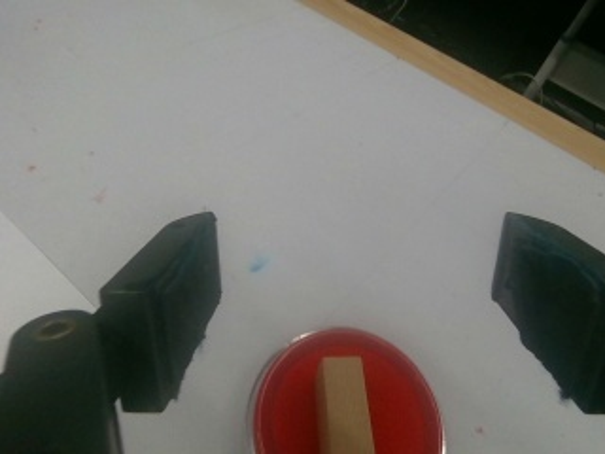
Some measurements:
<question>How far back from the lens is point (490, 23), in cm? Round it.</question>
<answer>It's roughly 146 centimetres from the lens.</answer>
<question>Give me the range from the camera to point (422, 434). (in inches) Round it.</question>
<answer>That's 6 inches.</answer>
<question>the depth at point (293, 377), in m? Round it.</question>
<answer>0.17 metres from the camera.</answer>
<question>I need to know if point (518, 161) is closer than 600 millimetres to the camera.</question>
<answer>Yes.</answer>
